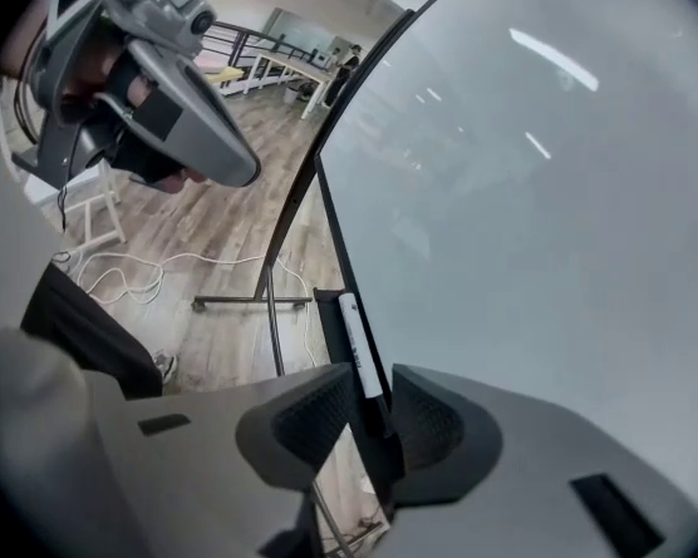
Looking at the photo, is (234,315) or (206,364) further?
(234,315)

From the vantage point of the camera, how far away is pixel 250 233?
1.246 meters

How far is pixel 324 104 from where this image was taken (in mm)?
3313

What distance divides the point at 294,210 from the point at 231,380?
84.8 centimetres

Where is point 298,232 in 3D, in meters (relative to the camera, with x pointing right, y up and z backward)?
(-0.429, 0.385, -1.551)

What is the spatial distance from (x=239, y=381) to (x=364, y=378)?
0.948m

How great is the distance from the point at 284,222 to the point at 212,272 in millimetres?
765

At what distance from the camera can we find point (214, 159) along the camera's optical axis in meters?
0.085

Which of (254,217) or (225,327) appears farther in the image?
(254,217)

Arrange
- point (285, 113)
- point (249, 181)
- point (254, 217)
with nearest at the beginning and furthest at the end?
1. point (249, 181)
2. point (254, 217)
3. point (285, 113)

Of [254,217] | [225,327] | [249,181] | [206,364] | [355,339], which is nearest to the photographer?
[249,181]

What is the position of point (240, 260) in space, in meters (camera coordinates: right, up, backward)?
(-0.689, 0.114, -1.133)

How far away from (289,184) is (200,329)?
141.7 centimetres

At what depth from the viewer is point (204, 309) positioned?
0.881 m

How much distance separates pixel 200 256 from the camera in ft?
3.252

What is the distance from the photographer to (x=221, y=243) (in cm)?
109.8

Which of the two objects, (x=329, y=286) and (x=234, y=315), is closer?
(x=234, y=315)

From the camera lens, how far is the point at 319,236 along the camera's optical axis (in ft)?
5.405

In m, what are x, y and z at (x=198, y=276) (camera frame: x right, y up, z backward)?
(-0.849, 0.008, -0.943)

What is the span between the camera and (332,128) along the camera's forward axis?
0.998ft

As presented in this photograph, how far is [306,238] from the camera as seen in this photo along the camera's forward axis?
1570 millimetres

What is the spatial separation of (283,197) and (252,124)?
4.291ft

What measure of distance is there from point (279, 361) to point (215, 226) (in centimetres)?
105.6
